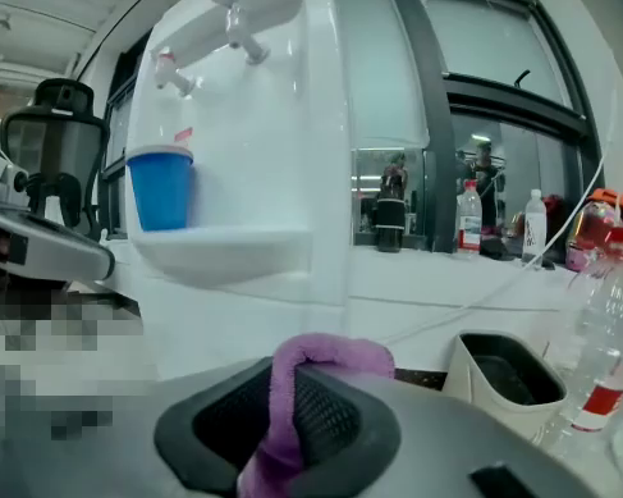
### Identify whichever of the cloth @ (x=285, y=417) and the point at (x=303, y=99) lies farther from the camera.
Looks like the point at (x=303, y=99).

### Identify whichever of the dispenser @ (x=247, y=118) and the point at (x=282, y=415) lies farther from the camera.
Looks like the dispenser @ (x=247, y=118).

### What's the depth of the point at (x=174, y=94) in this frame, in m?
Looks like 0.190 metres.

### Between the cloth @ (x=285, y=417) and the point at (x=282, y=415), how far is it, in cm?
About 0.3 centimetres, straight-line.

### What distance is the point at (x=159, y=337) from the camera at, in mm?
Around 205 millimetres.

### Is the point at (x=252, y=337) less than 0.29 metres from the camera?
Yes.

